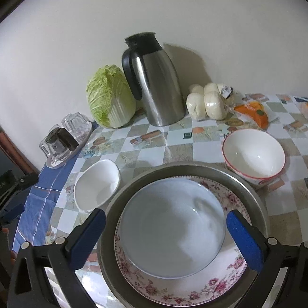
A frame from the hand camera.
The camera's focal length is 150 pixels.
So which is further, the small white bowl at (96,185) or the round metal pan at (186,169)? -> small white bowl
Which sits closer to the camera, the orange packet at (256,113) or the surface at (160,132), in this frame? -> orange packet at (256,113)
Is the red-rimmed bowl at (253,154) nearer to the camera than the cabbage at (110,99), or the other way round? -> red-rimmed bowl
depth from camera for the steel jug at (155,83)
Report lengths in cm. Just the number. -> 34.6
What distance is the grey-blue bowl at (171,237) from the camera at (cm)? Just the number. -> 14.7
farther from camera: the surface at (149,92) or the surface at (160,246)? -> surface at (149,92)
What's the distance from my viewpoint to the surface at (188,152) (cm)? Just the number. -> 31.7
